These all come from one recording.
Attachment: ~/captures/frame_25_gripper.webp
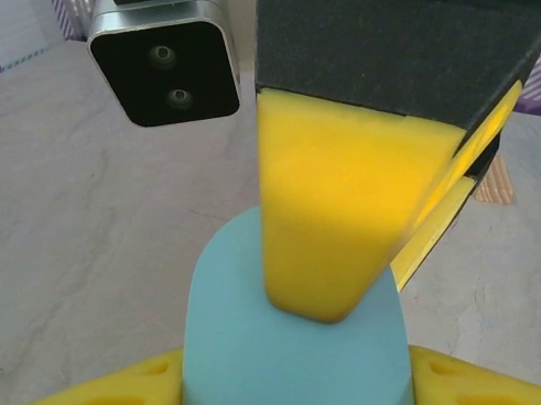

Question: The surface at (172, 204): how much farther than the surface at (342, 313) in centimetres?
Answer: 30.7

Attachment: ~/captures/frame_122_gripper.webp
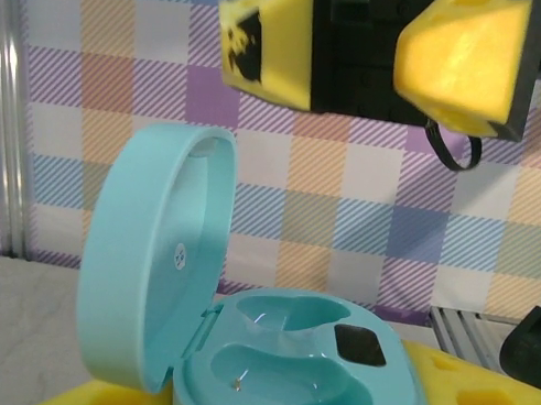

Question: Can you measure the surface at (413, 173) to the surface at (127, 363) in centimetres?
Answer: 65.1

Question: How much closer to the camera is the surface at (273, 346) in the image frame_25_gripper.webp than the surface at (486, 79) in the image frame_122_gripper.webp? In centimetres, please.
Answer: 4.0

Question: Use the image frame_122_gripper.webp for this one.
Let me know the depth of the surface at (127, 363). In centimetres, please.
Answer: 6.5

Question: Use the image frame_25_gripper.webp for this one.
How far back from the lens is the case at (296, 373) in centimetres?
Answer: 7.0

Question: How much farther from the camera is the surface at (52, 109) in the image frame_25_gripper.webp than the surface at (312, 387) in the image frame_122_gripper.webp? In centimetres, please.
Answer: 43.6

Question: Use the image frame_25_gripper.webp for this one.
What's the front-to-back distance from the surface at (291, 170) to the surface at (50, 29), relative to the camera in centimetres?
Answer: 62.3

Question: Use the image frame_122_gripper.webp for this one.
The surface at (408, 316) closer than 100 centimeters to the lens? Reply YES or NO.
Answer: YES.

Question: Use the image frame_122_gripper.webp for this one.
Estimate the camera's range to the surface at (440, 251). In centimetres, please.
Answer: 68.4

